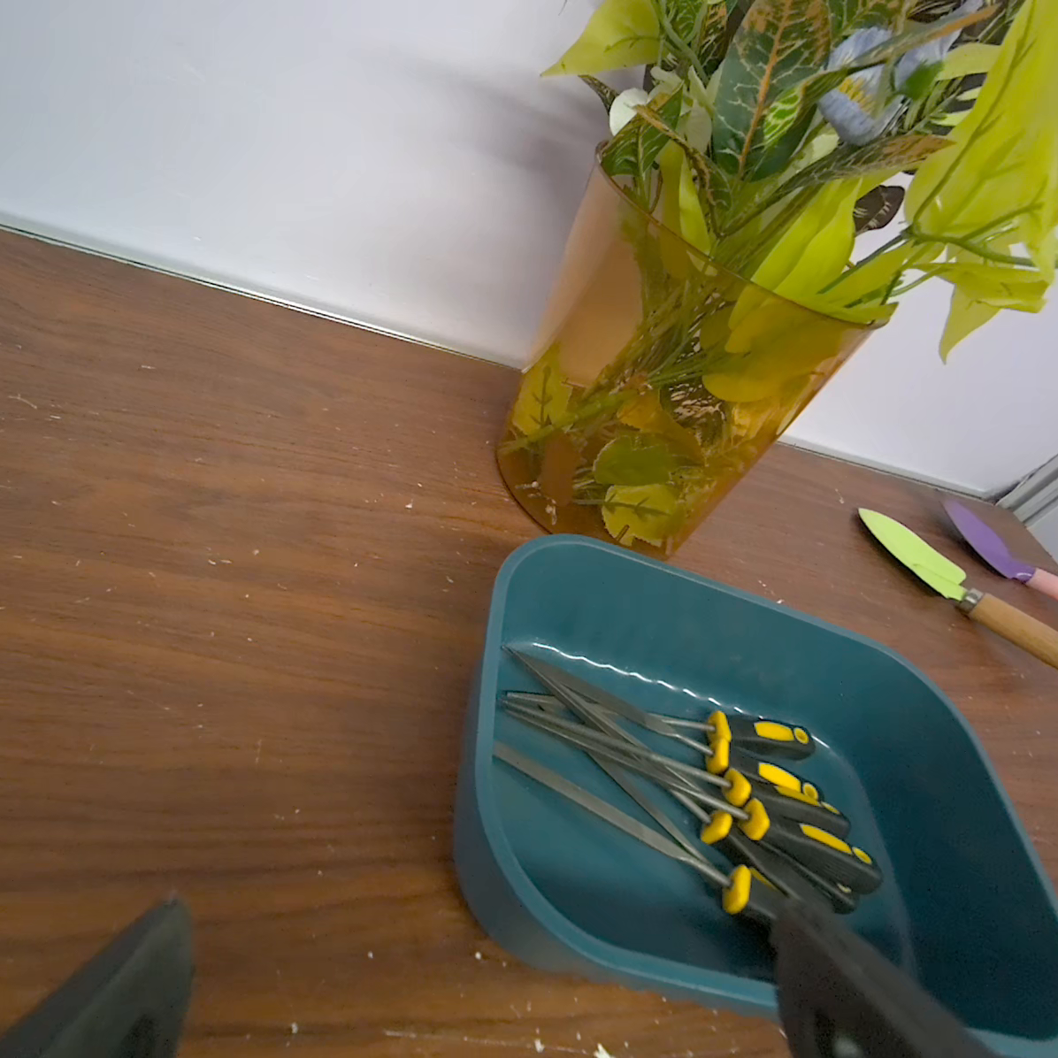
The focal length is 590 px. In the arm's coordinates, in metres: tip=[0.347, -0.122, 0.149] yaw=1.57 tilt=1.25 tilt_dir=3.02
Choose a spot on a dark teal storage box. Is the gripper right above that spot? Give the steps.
Dark teal storage box: at (601, 912)
Where the gripper would land: (331, 1043)
Offset right in the picture ~ 0.100 m
Offset up in the picture ~ 0.044 m
Picture right, in the arm's axes = (cos(yaw), sin(yaw)) = (cos(1.57), sin(1.57)) = (0.001, 1.000)
Picture up, in the arm's axes = (-sin(yaw), cos(yaw)) = (-1.000, 0.001)
Move = offset right * picture right + offset up * picture up = 0.100 * (0.001, 1.000) + 0.044 * (-1.000, 0.001) = (-0.044, 0.100) m
Target = tip + move = (0.347, -0.122) + (-0.044, 0.100) = (0.303, -0.022) m
Distance to move = sqrt((-0.044)**2 + 0.100**2) = 0.109 m
Lined up (within 0.02 m)? 0.109 >= 0.02, so no
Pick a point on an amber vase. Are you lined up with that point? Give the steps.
Amber vase: at (683, 363)
Where the gripper would land: (331, 1043)
Offset right in the picture ~ 0.112 m
Offset up in the picture ~ 0.246 m
Picture right, in the arm's axes = (cos(yaw), sin(yaw)) = (cos(1.57), sin(1.57)) = (0.001, 1.000)
Picture up, in the arm's axes = (-sin(yaw), cos(yaw)) = (-1.000, 0.001)
Move = offset right * picture right + offset up * picture up = 0.112 * (0.001, 1.000) + 0.246 * (-1.000, 0.001) = (-0.246, 0.112) m
Target = tip + move = (0.347, -0.122) + (-0.246, 0.112) = (0.101, -0.010) m
Distance to move = sqrt((-0.246)**2 + 0.112**2) = 0.270 m
Lined up (within 0.02 m)? 0.270 >= 0.02, so no
